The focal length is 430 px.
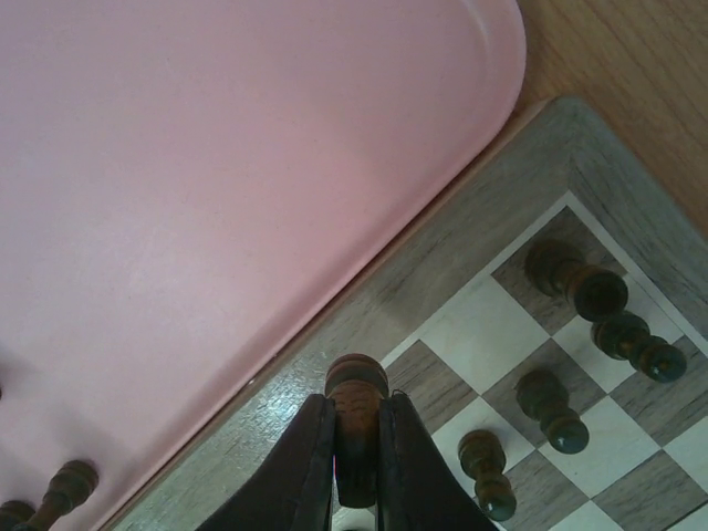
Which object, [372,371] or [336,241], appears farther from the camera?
[336,241]

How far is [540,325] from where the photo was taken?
0.140 meters

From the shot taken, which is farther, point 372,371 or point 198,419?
point 198,419

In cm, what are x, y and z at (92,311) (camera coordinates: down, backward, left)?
(1.8, -16.7, 10.2)

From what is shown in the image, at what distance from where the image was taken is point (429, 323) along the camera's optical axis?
0.141 metres

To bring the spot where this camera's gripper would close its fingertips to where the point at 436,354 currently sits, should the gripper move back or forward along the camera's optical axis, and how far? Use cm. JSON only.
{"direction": "forward", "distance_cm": 4.8}

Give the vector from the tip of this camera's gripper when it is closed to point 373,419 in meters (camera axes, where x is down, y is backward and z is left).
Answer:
(-0.002, 0.008, -0.003)

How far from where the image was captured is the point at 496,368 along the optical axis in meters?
0.144

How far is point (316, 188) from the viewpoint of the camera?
5.99 inches

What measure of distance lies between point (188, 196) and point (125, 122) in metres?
0.032

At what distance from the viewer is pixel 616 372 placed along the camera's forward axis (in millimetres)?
143

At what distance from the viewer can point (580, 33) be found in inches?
5.50

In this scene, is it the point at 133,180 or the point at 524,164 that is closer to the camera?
the point at 524,164

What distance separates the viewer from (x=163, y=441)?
0.177 m

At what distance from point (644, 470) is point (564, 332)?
0.063 m

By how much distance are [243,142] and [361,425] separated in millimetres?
105

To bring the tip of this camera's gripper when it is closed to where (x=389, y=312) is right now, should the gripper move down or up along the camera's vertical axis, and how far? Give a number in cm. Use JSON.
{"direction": "up", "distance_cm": 1.8}

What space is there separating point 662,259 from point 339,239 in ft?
0.340

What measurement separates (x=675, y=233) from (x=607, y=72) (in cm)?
5.7

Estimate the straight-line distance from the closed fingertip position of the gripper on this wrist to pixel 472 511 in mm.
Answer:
46

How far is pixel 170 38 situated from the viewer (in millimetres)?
142

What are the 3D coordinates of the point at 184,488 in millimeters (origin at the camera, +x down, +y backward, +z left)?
(84, -161, 64)

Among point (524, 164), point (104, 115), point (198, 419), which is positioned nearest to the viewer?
point (524, 164)

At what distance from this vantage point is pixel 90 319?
0.551 feet

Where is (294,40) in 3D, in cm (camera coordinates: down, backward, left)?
(-7.3, -14.1, 2.0)

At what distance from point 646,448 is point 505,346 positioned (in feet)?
0.213

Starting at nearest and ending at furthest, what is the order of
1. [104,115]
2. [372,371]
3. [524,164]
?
[372,371]
[524,164]
[104,115]
